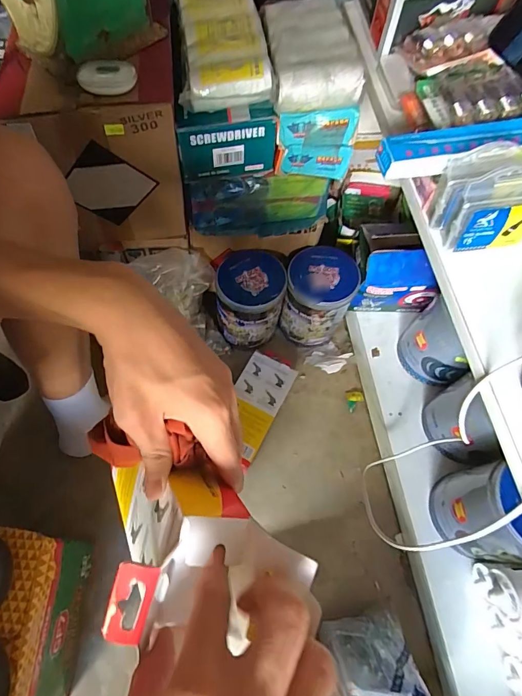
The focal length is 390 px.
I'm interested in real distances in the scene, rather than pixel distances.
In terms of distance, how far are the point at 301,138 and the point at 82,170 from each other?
0.274 meters

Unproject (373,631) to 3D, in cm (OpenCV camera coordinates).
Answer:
(13.2, 35.6, 52.6)

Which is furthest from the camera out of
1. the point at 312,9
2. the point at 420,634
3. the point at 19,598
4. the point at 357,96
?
the point at 420,634

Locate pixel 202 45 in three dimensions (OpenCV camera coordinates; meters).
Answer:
(-0.074, -0.353, 0.452)

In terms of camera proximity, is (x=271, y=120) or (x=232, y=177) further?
(x=232, y=177)

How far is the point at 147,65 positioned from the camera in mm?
481

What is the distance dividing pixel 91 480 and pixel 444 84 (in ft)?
2.401

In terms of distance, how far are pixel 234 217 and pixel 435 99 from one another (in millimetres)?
275

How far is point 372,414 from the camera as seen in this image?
698 mm

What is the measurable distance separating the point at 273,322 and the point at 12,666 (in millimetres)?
565

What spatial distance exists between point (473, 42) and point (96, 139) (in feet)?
1.415

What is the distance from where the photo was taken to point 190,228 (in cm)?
60.0

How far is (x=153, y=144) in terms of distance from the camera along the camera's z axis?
1.506ft

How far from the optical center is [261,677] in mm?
169

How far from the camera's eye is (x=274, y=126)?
18.54 inches

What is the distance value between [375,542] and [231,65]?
681mm

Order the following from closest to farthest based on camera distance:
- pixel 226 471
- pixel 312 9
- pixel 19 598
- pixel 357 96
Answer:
pixel 226 471
pixel 19 598
pixel 357 96
pixel 312 9

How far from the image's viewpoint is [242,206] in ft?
1.916

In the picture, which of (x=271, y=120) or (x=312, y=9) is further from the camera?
(x=312, y=9)

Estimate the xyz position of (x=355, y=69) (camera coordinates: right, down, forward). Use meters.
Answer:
(0.092, -0.294, 0.436)

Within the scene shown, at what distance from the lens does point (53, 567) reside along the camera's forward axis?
1.359 feet

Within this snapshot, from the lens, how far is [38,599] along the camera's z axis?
40.1 centimetres

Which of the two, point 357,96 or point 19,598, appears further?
point 357,96
